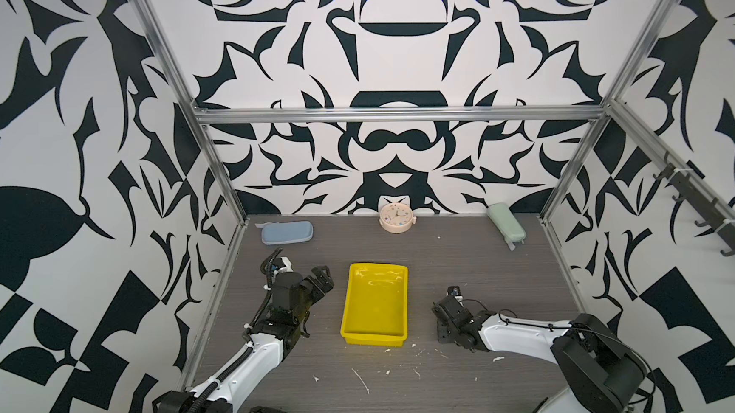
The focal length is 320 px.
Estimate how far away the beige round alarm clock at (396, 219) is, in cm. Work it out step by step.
Edge pixels: (384, 207), (408, 231)
Real span ≈ 13.0 cm
Span in pixels = sqrt((408 - 384)^2 + (231 - 207)^2) = 34 px
Depth = focal length * real span / span in pixels = 320 * 13.0 / 34 = 122.4 cm
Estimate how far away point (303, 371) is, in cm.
87.4
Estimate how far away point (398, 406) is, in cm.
81.3
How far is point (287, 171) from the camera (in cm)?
113.5
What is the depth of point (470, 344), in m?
0.67
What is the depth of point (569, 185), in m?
1.14
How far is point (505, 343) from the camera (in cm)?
61.2
